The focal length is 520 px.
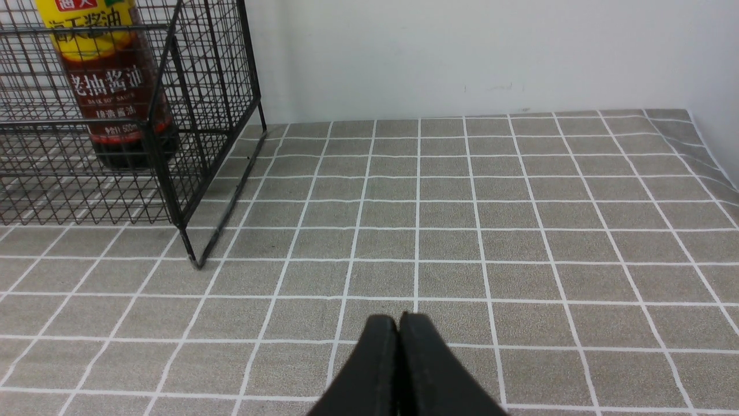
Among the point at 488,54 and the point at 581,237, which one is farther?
the point at 488,54

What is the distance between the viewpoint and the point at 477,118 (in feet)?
1.941

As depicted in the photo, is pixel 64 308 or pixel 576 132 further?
pixel 576 132

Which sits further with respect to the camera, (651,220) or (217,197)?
(217,197)

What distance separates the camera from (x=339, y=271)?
39.4 centimetres

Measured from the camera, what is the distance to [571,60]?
21.86 inches

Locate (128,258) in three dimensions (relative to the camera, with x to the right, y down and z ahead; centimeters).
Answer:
(-20.0, 3.3, 41.8)

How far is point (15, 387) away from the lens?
31.9 centimetres

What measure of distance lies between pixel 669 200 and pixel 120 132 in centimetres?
45.0

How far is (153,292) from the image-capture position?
0.385 meters

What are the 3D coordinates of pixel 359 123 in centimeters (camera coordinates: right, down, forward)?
(-2.4, -10.7, 60.0)

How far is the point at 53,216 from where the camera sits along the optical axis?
47.0cm

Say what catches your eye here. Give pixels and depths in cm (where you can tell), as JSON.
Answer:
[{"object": "rack", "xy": [190, 103]}, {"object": "tall bottle", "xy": [109, 86], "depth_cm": 40.3}]

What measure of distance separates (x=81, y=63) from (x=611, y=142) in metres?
0.475

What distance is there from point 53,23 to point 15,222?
0.192 meters

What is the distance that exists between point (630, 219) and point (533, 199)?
3.06 inches

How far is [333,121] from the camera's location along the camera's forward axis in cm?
60.8

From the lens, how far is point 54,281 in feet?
1.308
